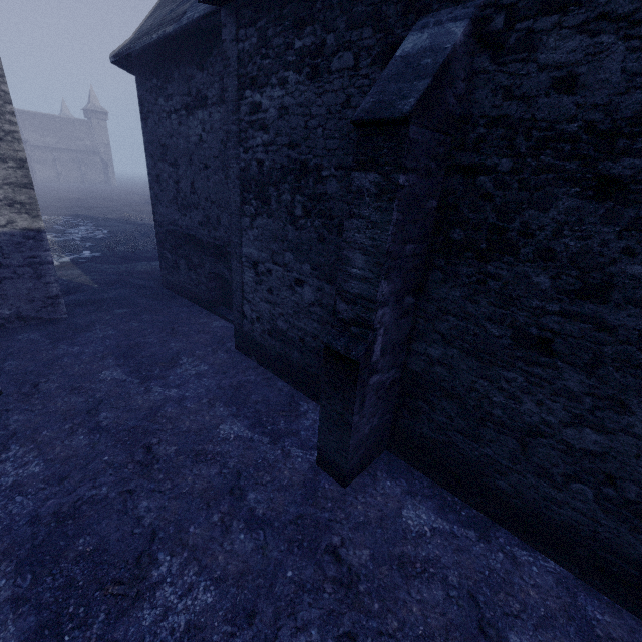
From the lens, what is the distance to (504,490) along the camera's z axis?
426 centimetres

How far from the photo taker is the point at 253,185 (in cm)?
629

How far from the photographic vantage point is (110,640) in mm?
3080

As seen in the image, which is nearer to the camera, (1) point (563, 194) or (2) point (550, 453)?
(1) point (563, 194)

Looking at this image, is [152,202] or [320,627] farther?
[152,202]

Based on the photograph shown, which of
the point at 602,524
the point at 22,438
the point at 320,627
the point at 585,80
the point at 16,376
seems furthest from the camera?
the point at 16,376

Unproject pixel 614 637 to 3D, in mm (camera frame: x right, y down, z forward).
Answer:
(3085, 3328, 3375)

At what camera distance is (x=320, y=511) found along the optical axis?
4.44m

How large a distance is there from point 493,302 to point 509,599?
3.37m

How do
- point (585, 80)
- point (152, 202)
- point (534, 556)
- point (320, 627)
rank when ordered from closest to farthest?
point (585, 80)
point (320, 627)
point (534, 556)
point (152, 202)

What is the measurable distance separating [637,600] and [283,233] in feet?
22.2

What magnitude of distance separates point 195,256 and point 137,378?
4.60m

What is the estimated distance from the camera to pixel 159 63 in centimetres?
873

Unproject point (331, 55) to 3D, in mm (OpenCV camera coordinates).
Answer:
(146, -3678, 4449)

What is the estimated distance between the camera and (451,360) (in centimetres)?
432

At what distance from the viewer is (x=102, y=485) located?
4574mm

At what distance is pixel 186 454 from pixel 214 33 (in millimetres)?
8570

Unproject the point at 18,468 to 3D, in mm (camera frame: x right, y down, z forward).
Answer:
(-4442, 2173, 4715)

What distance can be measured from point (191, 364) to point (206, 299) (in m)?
3.43

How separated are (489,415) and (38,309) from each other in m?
11.2

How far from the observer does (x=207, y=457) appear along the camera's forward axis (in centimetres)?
514

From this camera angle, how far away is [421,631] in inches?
130

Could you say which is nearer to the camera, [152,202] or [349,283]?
[349,283]
